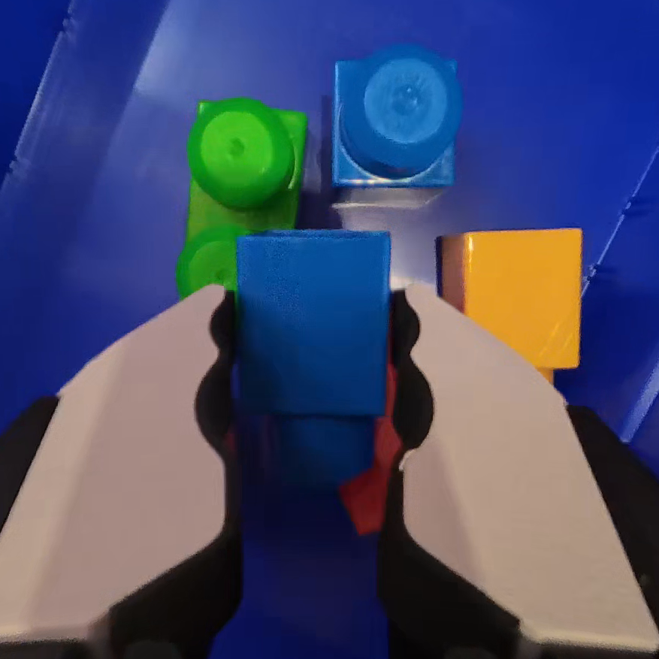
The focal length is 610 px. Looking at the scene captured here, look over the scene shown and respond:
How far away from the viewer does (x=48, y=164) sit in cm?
18.9

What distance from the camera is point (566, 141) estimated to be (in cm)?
19.1

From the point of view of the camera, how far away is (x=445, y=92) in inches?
5.25

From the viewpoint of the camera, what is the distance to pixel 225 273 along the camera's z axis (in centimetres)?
15.4

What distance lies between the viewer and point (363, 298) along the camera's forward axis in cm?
12.1

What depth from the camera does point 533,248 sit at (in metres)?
0.163

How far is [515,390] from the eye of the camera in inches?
3.82

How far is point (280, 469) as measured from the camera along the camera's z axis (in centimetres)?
12.8

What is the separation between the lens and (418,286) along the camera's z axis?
0.414ft
